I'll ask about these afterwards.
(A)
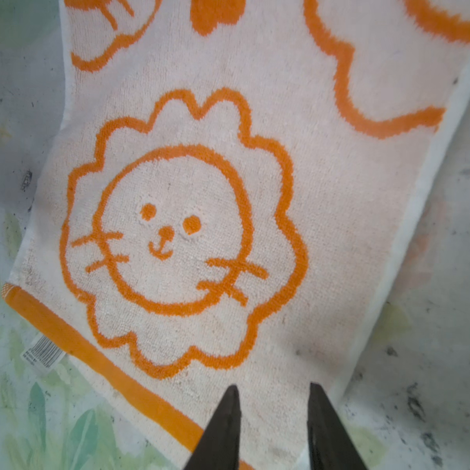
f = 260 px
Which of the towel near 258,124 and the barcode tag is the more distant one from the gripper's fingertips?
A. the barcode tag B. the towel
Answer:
A.
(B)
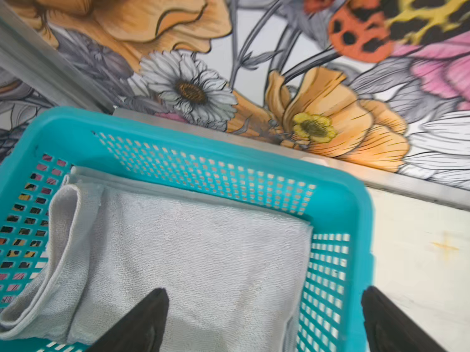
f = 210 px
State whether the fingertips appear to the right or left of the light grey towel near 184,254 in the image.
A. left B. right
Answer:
B.
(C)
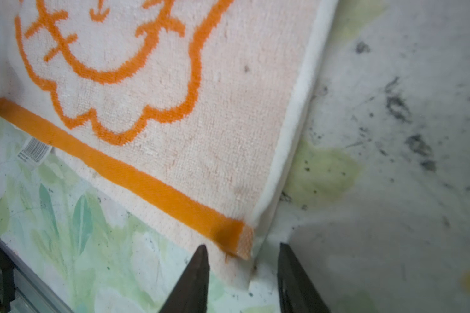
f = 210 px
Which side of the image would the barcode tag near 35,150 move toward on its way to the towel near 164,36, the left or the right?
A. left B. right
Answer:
B.
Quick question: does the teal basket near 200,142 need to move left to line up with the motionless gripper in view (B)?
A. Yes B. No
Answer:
B.
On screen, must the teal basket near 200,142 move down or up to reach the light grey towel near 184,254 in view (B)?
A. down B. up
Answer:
A.
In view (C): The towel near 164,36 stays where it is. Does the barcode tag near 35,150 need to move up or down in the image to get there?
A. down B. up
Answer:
B.
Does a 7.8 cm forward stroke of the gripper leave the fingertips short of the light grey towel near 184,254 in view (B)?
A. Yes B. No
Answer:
A.
